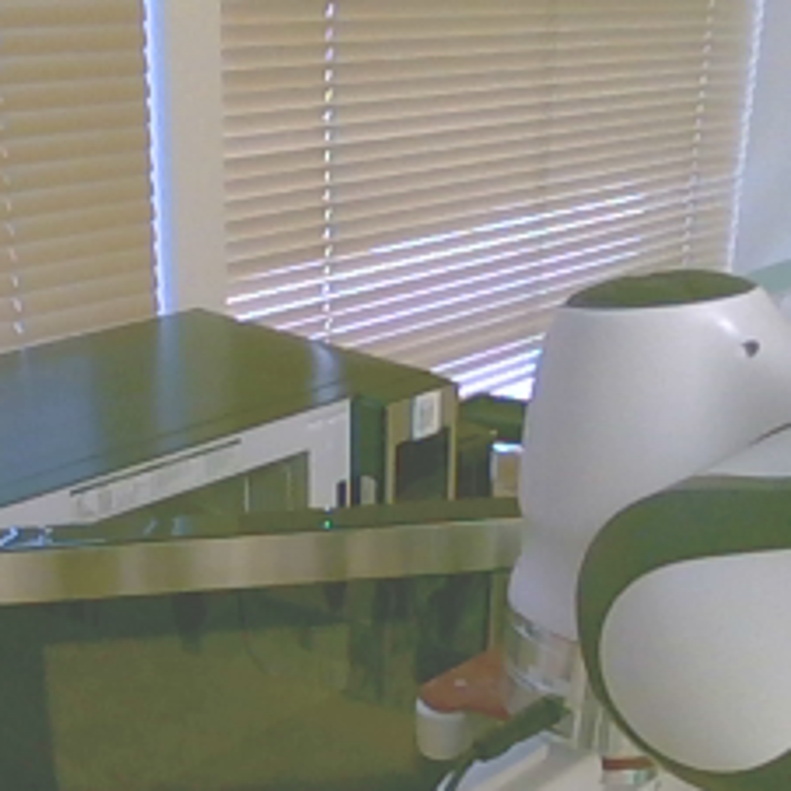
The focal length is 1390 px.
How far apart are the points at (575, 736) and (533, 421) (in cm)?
12.2
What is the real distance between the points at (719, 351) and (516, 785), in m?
0.173
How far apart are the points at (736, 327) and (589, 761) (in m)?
0.176
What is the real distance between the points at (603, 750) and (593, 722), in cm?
1.3
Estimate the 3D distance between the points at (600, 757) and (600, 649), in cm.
13.9
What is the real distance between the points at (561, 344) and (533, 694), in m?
0.137
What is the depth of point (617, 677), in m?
0.412
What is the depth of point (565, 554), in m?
0.515
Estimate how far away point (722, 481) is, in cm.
40.5
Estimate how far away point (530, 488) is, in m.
0.523
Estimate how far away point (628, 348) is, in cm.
47.7
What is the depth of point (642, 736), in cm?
41.5
